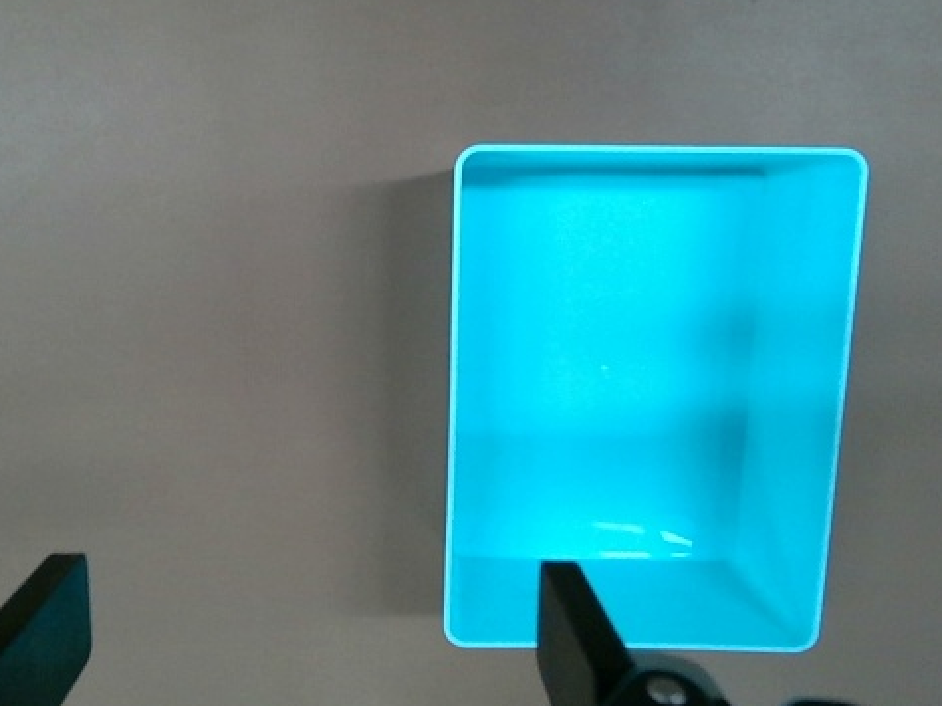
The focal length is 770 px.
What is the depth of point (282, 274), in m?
0.562
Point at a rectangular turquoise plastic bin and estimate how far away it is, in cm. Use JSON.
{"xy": [655, 296], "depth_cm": 55.4}
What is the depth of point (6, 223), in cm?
56.2
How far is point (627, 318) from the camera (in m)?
0.557
